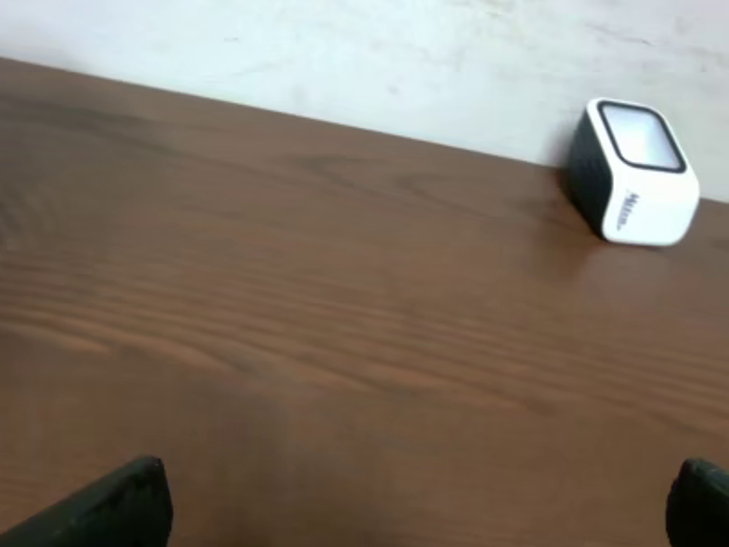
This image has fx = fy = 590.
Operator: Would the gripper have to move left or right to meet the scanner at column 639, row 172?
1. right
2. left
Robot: 1
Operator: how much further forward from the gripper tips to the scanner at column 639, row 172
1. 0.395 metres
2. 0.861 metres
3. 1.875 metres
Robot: 1
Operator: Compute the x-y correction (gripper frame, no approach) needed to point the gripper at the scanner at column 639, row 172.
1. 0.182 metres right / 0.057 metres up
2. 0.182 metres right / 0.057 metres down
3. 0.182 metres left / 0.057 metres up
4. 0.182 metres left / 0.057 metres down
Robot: 2
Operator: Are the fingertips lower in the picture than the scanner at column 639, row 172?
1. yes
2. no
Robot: 1
